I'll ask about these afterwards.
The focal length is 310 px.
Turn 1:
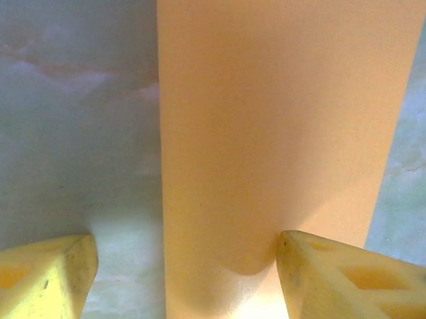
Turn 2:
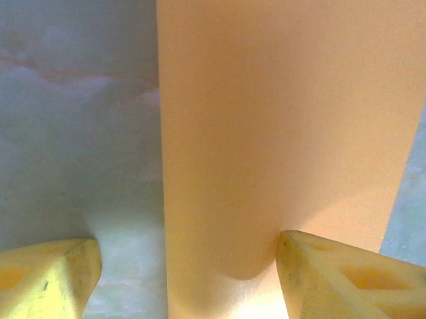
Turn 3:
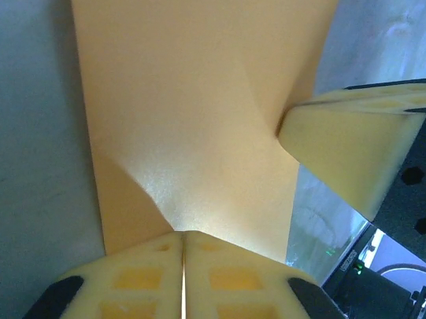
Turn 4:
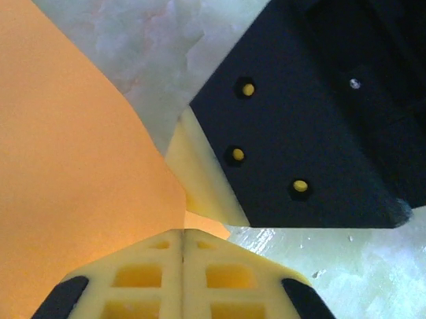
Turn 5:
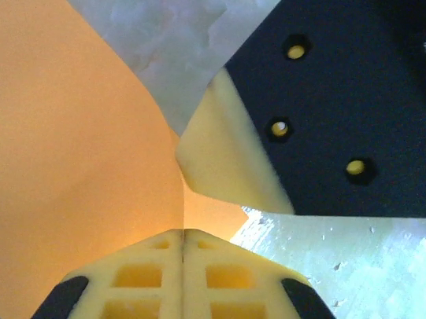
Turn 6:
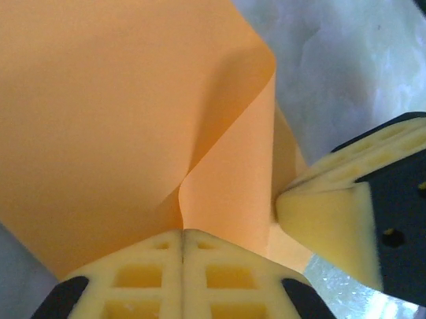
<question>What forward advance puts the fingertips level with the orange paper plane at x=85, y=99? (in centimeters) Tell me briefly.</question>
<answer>About 0.6 centimetres, forward only.</answer>
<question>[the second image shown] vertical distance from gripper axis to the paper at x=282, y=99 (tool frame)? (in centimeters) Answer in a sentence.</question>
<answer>I'd say 3.8 centimetres up.</answer>
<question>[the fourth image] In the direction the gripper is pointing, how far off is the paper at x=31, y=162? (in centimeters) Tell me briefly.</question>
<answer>Looks like 4.9 centimetres.</answer>
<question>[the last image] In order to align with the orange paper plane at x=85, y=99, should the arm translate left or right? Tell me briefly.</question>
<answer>Hmm, left.</answer>
